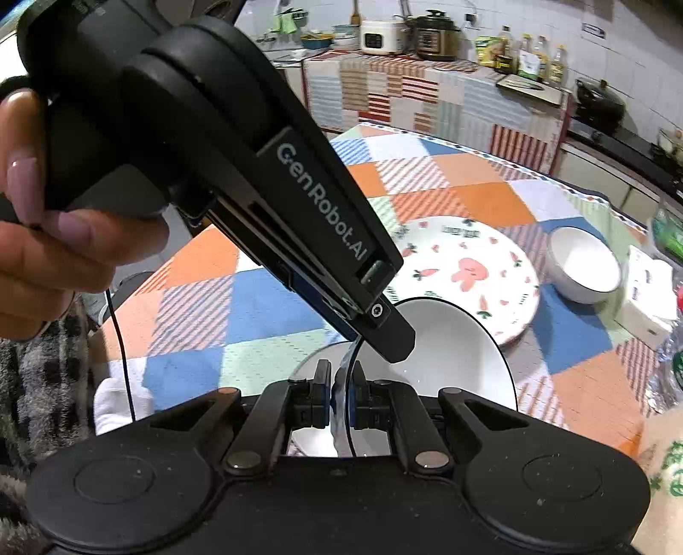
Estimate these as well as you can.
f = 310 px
viewer distance to the rabbit plates located at column 465, row 273: 37.1 cm
further back: the kitchen counter located at column 427, row 86 or the spot at pixel column 450, row 151: The kitchen counter located at column 427, row 86
the spot at pixel column 396, row 197 distance from lens: 51.9 cm
the spot at pixel column 272, row 365 distance to camera: 35.1 cm
